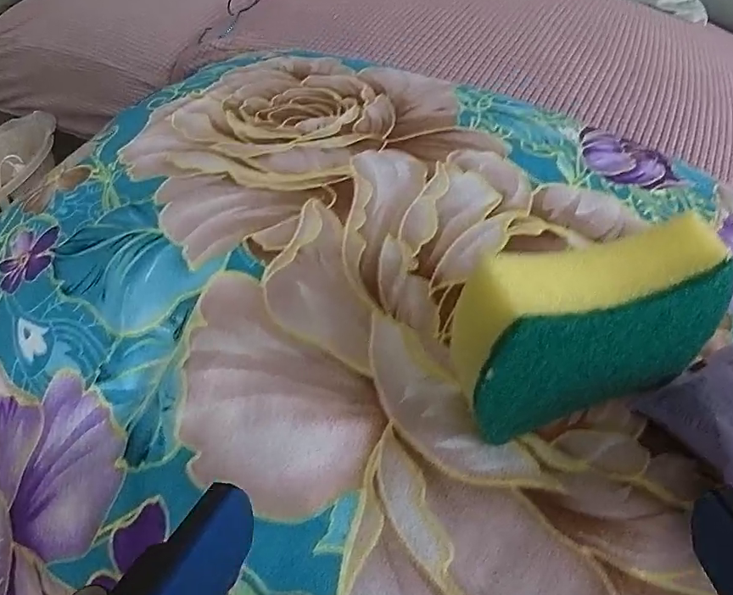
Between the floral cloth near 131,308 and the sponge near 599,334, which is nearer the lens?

sponge

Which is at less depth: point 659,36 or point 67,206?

point 67,206

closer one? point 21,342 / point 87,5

point 21,342

